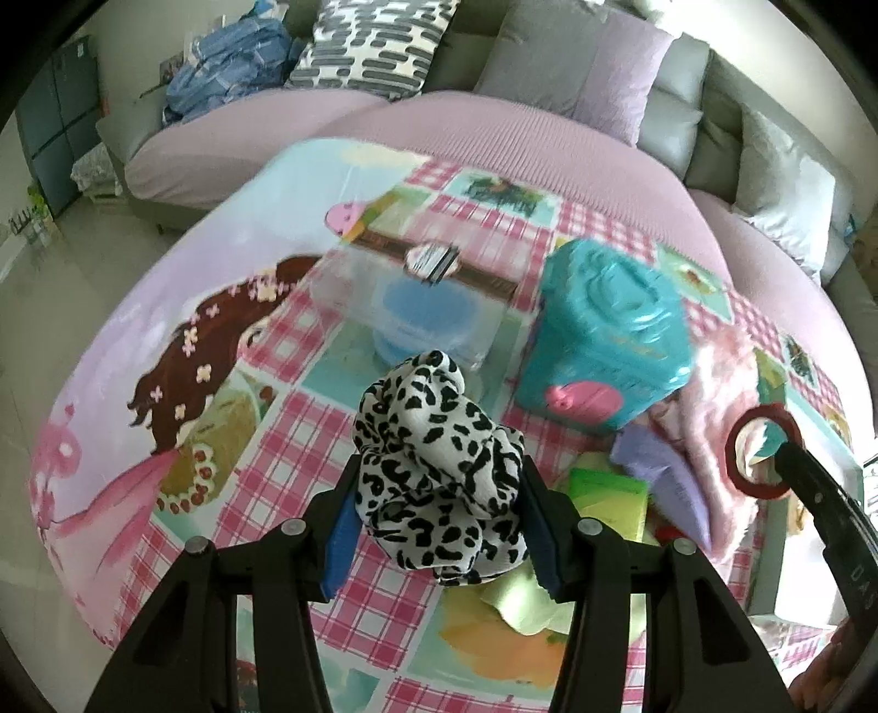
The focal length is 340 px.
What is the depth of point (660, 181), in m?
0.467
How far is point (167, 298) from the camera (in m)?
0.211
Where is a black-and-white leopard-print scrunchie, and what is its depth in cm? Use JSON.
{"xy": [437, 491], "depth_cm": 9.4}
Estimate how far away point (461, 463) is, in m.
0.087
